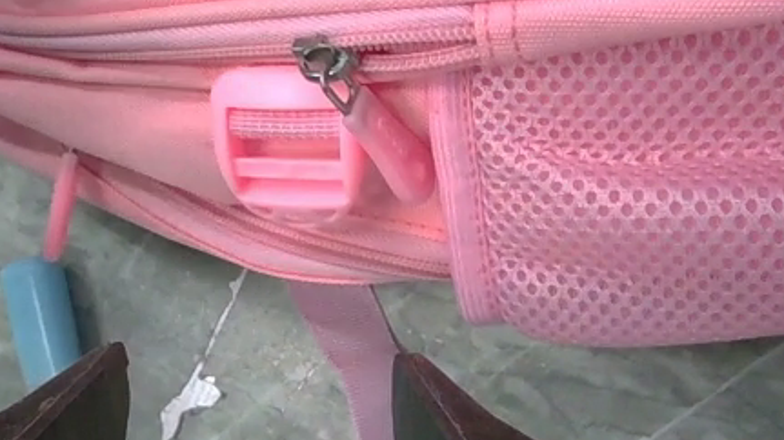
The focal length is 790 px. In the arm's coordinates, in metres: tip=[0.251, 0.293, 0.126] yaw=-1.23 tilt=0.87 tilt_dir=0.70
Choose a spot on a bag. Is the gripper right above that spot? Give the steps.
Bag: pixel (608, 75)
Spot straight below the gripper: (408, 301)
Error right in the image: about 0.060 m
Error up in the image: about 0.055 m
Image right, in the arm's axes = (cos(yaw), sin(yaw)) = (cos(-1.23), sin(-1.23)) = (0.334, -0.942)
Image up, in the arm's axes = (-sin(yaw), cos(yaw)) = (0.942, 0.334)
Move = error right * image right + error up * image up = 0.060 * (0.334, -0.942) + 0.055 * (0.942, 0.334) = (0.072, -0.038) m
Target = tip + move = (0.251, 0.293) + (0.072, -0.038) = (0.323, 0.255) m
Length of the move = sqrt(0.072^2 + (-0.038)^2) = 0.081 m
Lined up (within 0.02 m)? 0.081 >= 0.02, so no
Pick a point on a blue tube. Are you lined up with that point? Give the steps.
Blue tube: pixel (33, 284)
Spot straight below the gripper: (408, 301)
Error right in the image: about -0.133 m
Error up in the image: about 0.004 m
Image right, in the arm's axes = (cos(yaw), sin(yaw)) = (cos(-1.23), sin(-1.23)) = (0.334, -0.942)
Image up, in the arm's axes = (-sin(yaw), cos(yaw)) = (0.942, 0.334)
Move = error right * image right + error up * image up = -0.133 * (0.334, -0.942) + 0.004 * (0.942, 0.334) = (-0.041, 0.127) m
Target = tip + move = (0.251, 0.293) + (-0.041, 0.127) = (0.210, 0.420) m
Length of the move = sqrt((-0.041)^2 + 0.127^2) = 0.133 m
Lined up (within 0.02 m)? 0.133 >= 0.02, so no
